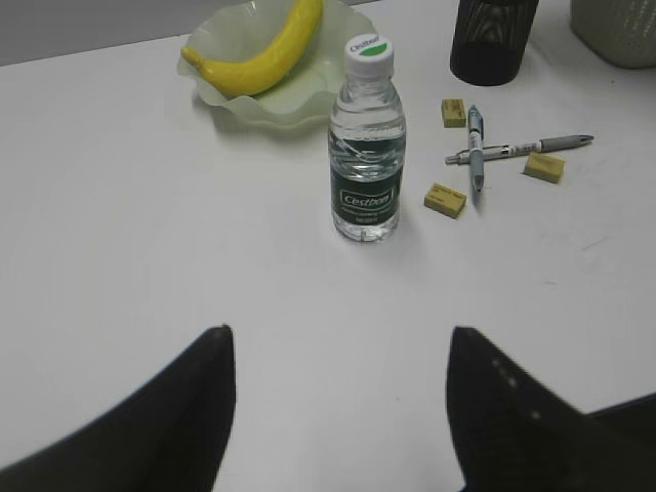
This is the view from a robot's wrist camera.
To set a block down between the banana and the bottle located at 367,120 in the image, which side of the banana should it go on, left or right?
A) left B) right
B
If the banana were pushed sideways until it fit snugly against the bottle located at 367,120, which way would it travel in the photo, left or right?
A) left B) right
B
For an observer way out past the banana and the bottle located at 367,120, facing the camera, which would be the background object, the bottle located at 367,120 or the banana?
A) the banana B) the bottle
B
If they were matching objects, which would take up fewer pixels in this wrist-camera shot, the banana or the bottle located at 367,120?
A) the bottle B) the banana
B
